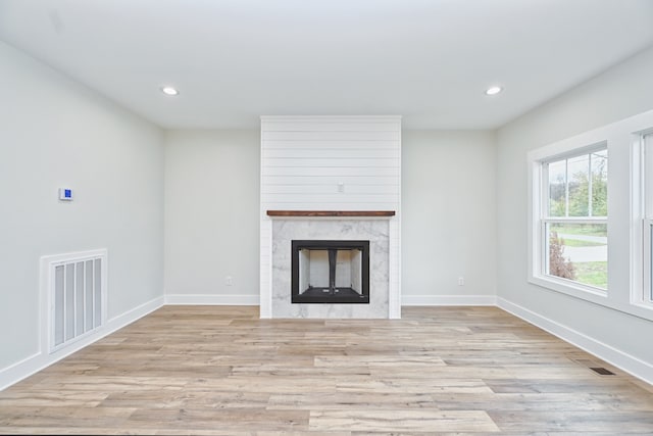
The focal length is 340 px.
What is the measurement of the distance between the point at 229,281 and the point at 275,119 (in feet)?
7.53

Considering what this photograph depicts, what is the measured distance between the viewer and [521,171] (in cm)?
411

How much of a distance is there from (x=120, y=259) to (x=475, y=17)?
3.96m

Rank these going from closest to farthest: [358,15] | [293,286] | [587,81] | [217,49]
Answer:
[358,15] < [217,49] < [587,81] < [293,286]

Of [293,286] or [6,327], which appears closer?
[6,327]

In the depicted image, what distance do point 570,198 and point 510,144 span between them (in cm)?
116

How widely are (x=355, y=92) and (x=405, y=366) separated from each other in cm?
251

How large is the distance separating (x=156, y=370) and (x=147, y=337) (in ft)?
2.92

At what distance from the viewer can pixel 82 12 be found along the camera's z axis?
207cm

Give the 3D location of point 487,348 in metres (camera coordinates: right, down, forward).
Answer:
(1.48, 1.20, 3.14)

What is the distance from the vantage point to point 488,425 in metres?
1.98

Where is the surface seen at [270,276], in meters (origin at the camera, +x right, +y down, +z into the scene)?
(-0.68, 0.71, 4.16)

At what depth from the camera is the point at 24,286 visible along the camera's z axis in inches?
99.6

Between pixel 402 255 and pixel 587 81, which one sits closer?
pixel 587 81

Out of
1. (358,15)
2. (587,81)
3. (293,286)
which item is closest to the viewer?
(358,15)

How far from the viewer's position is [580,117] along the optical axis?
3.14 m

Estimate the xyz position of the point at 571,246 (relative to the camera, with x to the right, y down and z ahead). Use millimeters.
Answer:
(2485, 289, 3455)

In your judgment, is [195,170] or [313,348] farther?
[195,170]

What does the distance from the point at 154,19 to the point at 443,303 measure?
4453 millimetres

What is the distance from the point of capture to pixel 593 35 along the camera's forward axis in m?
2.29

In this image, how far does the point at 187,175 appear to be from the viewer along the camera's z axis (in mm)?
4777

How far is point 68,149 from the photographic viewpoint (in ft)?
9.82

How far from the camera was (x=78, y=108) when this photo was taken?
122 inches
